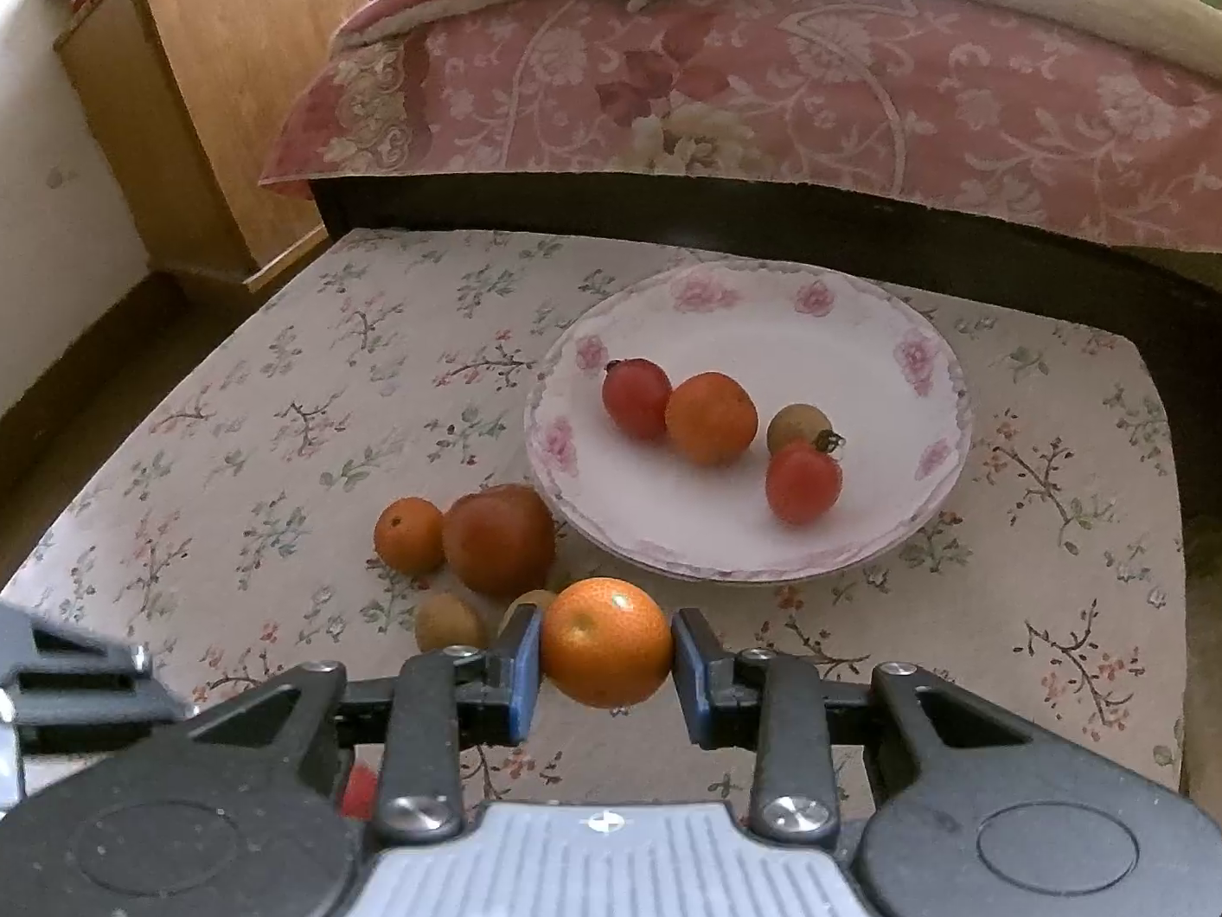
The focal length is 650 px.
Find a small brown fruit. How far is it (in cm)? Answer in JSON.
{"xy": [797, 426], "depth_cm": 24.3}
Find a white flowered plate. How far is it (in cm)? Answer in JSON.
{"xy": [771, 304], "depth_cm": 30.9}
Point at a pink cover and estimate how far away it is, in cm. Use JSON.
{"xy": [771, 88], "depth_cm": 29.2}
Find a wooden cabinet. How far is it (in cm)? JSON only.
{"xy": [235, 88], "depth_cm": 64.9}
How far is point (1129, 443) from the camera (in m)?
0.230
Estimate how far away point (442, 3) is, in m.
0.341
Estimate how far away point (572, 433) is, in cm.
27.4
